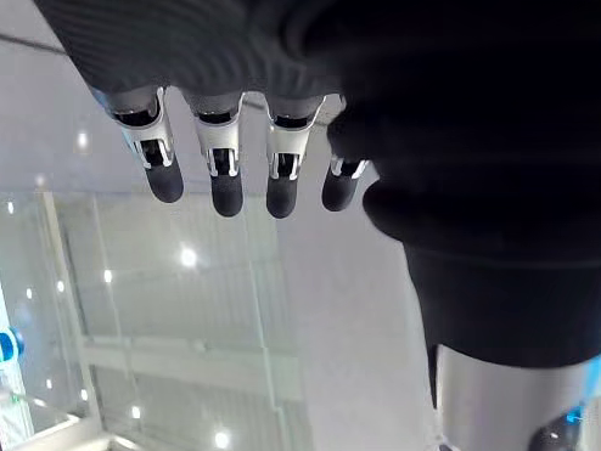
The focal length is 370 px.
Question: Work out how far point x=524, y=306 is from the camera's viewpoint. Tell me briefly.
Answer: I'd estimate 66 millimetres.

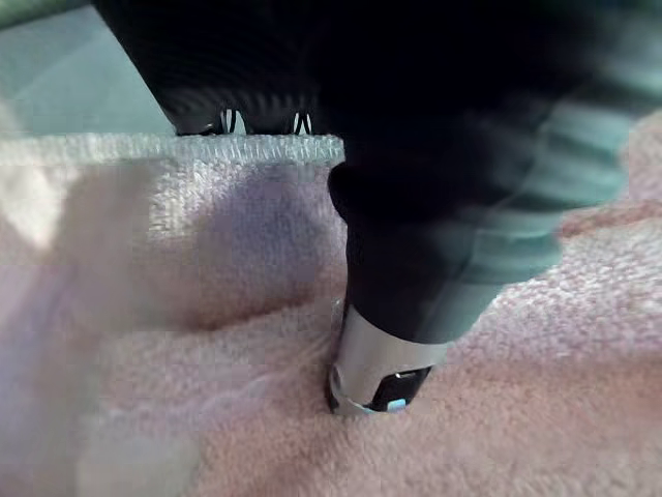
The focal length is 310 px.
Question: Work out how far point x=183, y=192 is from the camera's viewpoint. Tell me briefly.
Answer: I'd estimate 104 millimetres.

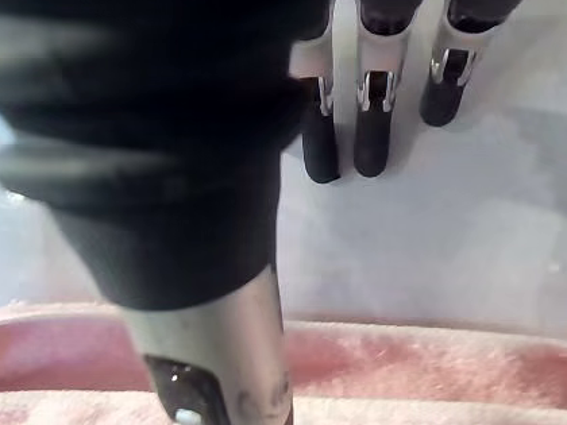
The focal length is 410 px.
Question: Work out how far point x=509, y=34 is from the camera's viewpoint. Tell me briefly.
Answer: I'd estimate 136 millimetres.

